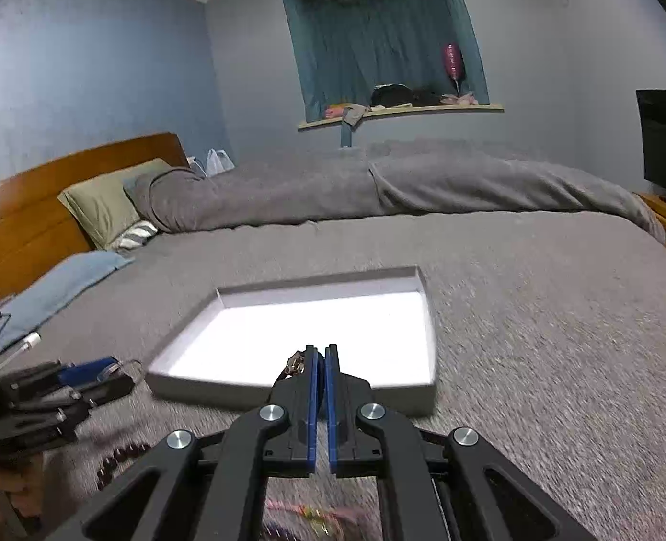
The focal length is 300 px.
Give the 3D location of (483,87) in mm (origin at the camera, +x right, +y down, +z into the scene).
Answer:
(1127, -1361, 1668)

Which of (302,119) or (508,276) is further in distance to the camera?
(302,119)

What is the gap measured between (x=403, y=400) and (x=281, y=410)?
0.141 metres

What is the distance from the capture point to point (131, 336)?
15.54 inches

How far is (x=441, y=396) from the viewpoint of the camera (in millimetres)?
208

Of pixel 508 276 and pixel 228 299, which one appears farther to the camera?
pixel 228 299

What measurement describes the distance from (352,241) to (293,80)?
2.070m

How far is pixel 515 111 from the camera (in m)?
1.648

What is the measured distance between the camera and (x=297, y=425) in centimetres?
7.2

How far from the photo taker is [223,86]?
213.2 centimetres

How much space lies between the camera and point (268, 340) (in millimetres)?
332

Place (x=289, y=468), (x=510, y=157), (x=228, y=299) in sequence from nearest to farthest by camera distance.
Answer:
1. (x=289, y=468)
2. (x=228, y=299)
3. (x=510, y=157)

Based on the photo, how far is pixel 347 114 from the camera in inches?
79.71

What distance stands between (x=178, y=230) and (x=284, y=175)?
461 mm

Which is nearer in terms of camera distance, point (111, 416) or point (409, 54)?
point (111, 416)

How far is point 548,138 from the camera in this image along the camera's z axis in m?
1.632

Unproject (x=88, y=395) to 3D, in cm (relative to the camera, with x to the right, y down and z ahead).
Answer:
(-16.7, 8.4, 13.6)

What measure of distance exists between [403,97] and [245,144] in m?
1.383

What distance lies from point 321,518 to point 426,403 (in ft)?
0.350

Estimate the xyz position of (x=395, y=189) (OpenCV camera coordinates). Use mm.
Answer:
(150, -196, 682)

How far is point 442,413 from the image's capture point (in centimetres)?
19.1

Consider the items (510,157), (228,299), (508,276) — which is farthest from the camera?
(510,157)

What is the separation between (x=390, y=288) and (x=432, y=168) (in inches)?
17.80
